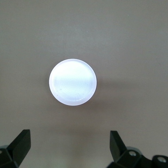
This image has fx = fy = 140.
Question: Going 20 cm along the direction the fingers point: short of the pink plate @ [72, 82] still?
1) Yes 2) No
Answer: 1

